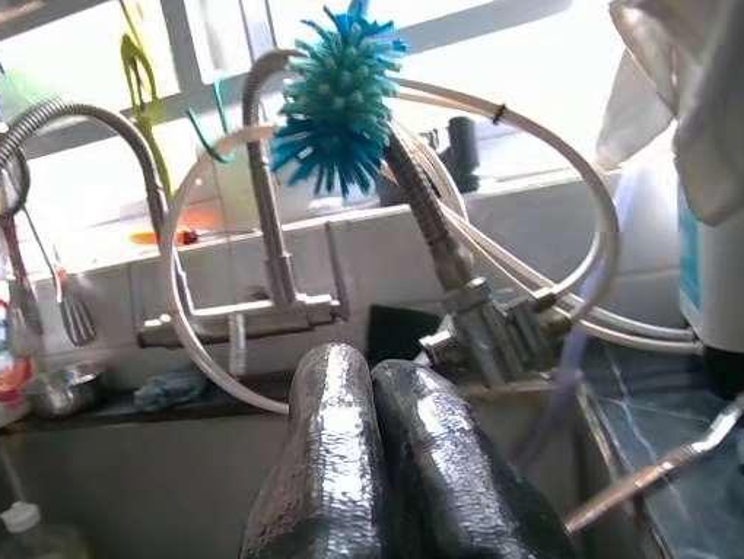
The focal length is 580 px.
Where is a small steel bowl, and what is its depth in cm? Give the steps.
Location: (59, 393)
Edge pixels: (28, 402), (101, 381)
Size in the image = √((101 - 28)² + (402 - 381)²) = 76 px
True size ≈ 7.6 cm
Depth = focal length · true size / size in the image = 580 · 7.6 / 76 = 58.0 cm
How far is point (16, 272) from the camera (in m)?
0.56
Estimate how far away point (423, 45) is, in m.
0.45
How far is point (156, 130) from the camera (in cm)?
51.2
